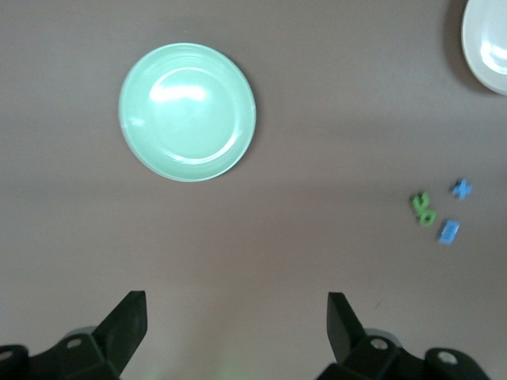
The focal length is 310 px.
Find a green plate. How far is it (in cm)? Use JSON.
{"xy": [187, 112], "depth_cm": 47.1}
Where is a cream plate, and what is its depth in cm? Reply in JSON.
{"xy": [490, 39], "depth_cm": 43.5}
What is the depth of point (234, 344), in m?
0.60
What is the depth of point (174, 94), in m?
0.46
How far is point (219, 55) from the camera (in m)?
0.43
